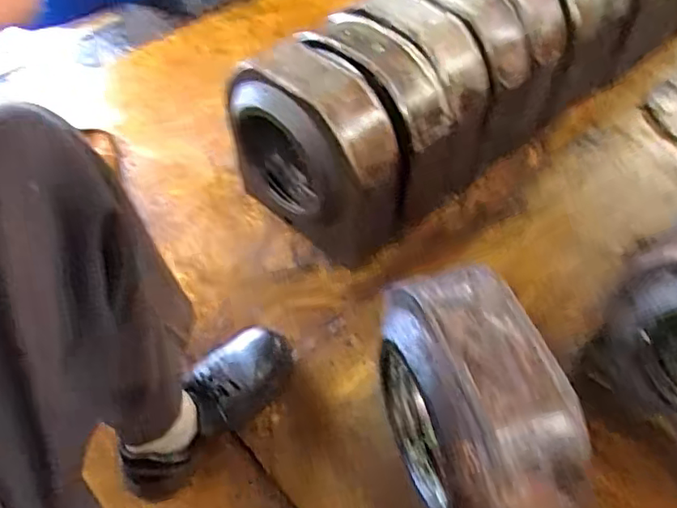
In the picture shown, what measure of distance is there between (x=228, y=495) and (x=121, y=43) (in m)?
1.030

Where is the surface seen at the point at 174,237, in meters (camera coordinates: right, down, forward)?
(-0.282, -0.029, 1.036)

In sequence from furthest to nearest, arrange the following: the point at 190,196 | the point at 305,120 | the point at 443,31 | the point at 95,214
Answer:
the point at 190,196
the point at 443,31
the point at 305,120
the point at 95,214

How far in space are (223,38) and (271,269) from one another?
66.8 centimetres

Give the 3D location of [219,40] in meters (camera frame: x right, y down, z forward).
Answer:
(-0.271, -0.489, 1.375)

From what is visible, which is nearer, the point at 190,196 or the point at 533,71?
the point at 533,71

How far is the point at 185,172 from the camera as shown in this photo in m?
1.109

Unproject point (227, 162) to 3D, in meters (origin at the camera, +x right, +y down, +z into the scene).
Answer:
(-0.210, -0.172, 1.138)

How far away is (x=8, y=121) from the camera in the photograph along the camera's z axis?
0.420 m

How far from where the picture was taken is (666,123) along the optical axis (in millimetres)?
1178

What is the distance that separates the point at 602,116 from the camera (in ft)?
4.046

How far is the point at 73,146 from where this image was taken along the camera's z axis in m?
0.444

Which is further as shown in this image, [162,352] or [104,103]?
[104,103]

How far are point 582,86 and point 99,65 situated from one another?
3.226 ft

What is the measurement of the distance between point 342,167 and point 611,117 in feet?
2.241

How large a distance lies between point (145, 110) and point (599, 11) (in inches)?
34.64

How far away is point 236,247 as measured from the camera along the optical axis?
40.53 inches

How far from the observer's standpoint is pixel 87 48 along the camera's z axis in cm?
134.8

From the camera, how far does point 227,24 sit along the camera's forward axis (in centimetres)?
137.1

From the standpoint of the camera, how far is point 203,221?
1.062m

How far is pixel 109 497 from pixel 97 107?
80.7 centimetres

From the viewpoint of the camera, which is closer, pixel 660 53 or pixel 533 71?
pixel 533 71

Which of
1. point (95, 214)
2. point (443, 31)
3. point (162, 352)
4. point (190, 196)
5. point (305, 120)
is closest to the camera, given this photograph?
point (95, 214)
